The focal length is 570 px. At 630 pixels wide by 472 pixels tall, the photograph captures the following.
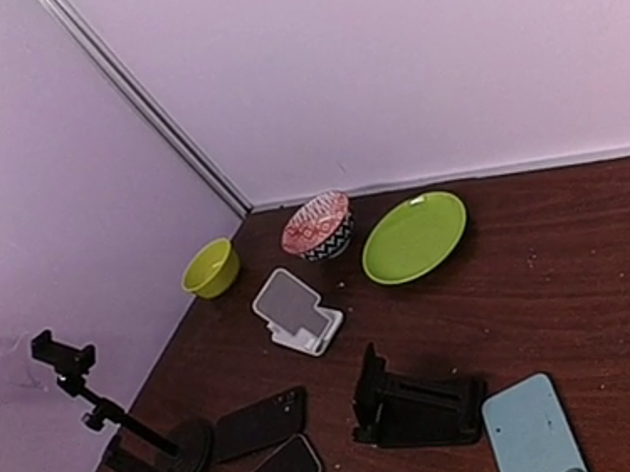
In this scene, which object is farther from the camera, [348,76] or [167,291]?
[167,291]

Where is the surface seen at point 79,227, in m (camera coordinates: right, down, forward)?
(-0.416, -0.013, 0.952)

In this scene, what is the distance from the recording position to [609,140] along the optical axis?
0.619 meters

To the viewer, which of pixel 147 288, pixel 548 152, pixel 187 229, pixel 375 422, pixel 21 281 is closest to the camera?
pixel 375 422

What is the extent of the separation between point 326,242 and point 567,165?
1.089ft

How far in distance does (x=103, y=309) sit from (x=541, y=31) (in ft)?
2.712

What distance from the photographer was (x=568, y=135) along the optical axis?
2.121 ft

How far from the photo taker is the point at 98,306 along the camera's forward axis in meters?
0.963

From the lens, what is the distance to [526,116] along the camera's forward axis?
0.660 meters

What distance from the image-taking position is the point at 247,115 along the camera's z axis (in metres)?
0.936

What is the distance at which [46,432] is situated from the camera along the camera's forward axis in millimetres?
870

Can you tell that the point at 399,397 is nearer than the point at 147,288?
Yes

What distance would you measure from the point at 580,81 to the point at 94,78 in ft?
2.698

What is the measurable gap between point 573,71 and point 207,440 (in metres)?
0.647

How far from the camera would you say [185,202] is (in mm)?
1101

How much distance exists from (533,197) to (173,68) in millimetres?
628

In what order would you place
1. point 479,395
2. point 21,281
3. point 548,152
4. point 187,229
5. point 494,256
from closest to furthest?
point 479,395
point 494,256
point 548,152
point 21,281
point 187,229

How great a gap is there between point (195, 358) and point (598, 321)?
0.622m

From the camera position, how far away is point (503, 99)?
2.164 ft

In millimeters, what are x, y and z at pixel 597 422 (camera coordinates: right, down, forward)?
(231, 159, 418)

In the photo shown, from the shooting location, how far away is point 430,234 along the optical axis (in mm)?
714

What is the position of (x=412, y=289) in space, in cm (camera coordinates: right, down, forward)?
(11.7, 6.5, 67.7)

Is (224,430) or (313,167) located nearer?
(224,430)
